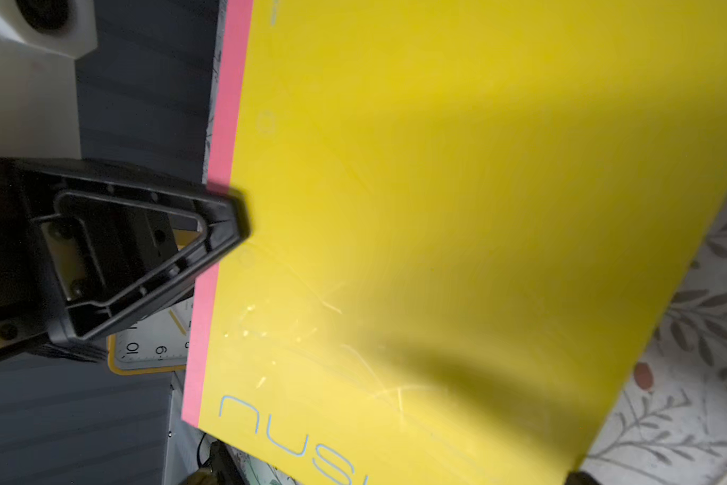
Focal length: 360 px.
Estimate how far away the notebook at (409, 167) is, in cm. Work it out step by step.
Actual span ≈ 14.4 cm
Edge pixels: (220, 66), (667, 305)
Apparent span = sqrt((667 - 220)^2 + (305 - 66)^2) = 507 px
Depth = focal length * actual span / apparent span = 360 * 14.4 / 507 = 10.2 cm
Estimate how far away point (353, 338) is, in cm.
12.2
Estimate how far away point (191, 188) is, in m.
0.13
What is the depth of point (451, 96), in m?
0.09
